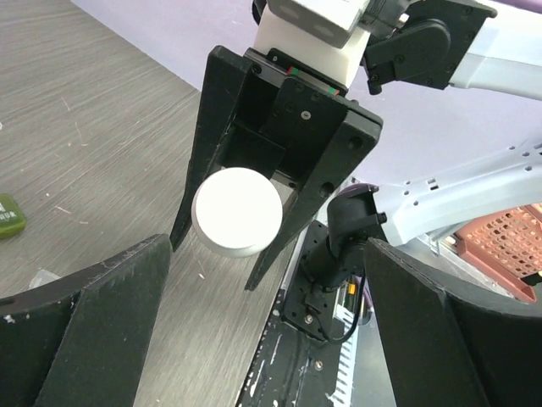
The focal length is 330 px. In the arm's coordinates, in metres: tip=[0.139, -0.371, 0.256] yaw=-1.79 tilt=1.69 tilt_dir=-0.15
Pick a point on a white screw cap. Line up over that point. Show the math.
White screw cap: pixel (235, 205)
Where the gripper would land: (144, 396)
Gap right in the picture ≈ -0.013 m, after correcting for the viewing angle (in raw pixels, the point is right of the landing spot)
Gap up in the picture ≈ 0.027 m
Picture right, in the arm's axes = (cos(yaw), sin(yaw)) = (cos(-1.79), sin(-1.79)) = (-0.217, -0.976)
Picture up, in the arm's axes = (-sin(yaw), cos(yaw)) = (0.976, -0.217)
Move = gap right * picture right + gap up * picture up = -0.013 * (-0.217, -0.976) + 0.027 * (0.976, -0.217) = (0.029, 0.007) m
New position = tip + move = (0.139, -0.371) + (0.029, 0.007) = (0.168, -0.364) m
Length of the move = sqrt(0.029^2 + 0.007^2) = 0.030 m
Lined up before moving (within 0.02 m)? 0.030 >= 0.02, so no
